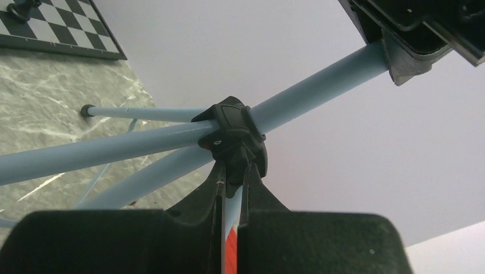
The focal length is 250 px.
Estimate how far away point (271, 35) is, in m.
0.527
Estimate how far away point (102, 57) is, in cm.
45.9
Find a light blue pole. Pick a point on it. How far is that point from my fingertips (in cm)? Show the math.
Where the fingertips would meet: at (237, 167), depth: about 14.9 cm
Light blue pole: at (39, 162), depth: about 10.7 cm
Forward = object depth - fingertip depth = 10.7 - 14.9 = -4.2 cm
Right of the fingertips: about -8.4 cm
Down from the fingertips: about -0.7 cm
Total distance = sqrt(forward^2 + right^2 + down^2) = sqrt((-4.2)^2 + (-8.4)^2 + (-0.7)^2) = 9.4 cm
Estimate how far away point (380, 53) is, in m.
0.133
